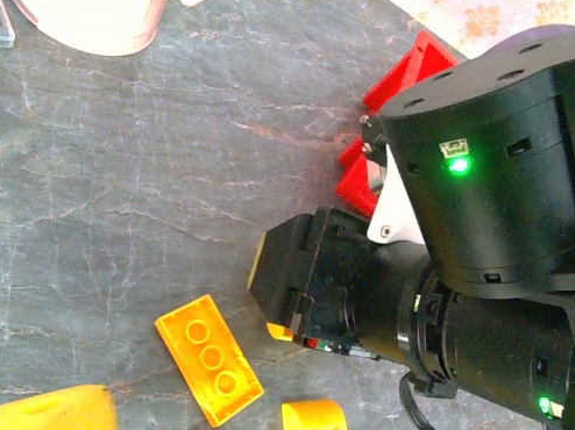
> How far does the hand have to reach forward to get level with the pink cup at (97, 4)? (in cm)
23
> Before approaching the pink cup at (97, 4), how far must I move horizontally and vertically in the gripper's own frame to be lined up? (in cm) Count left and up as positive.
+14, +8
